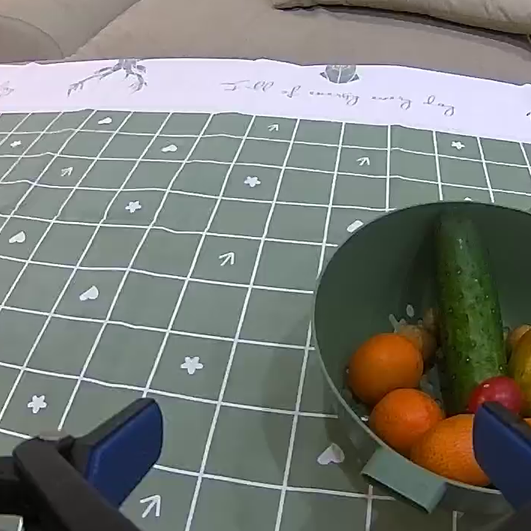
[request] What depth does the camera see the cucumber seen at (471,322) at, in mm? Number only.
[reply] 309
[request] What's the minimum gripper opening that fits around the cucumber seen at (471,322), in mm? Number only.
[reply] 35
